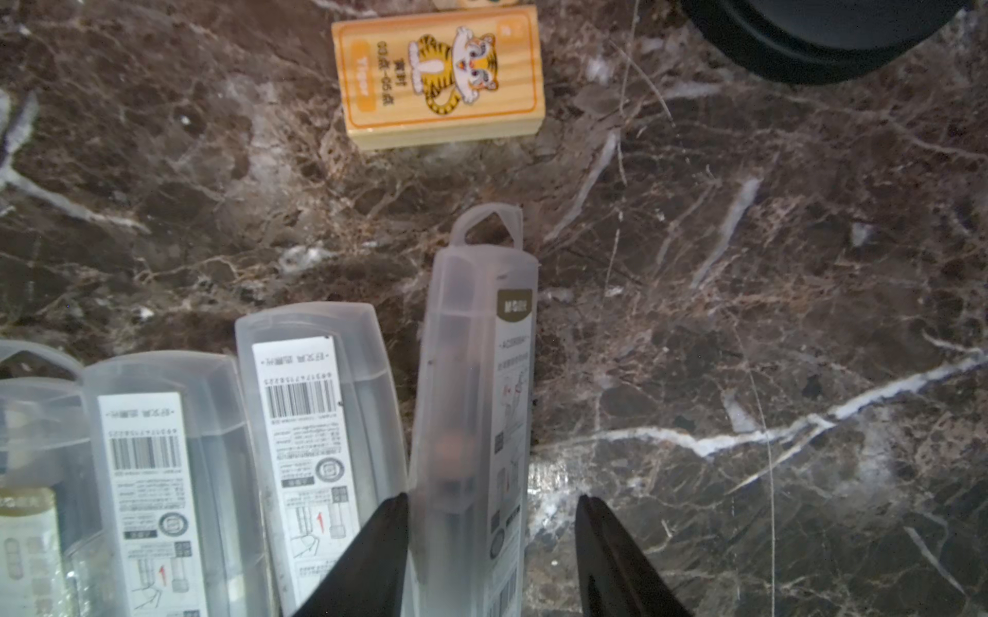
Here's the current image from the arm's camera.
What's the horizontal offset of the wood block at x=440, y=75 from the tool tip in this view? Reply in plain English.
I need to move sideways to line up with the wood block at x=440, y=75, and the move is 1.6 cm to the left.

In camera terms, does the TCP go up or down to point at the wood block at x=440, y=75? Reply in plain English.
In this camera frame, the fingers aim at the wood block at x=440, y=75 once they move up.

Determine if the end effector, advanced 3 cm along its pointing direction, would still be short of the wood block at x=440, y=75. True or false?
True.

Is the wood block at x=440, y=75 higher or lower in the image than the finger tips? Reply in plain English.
In the image, the wood block at x=440, y=75 appears higher than the finger tips.

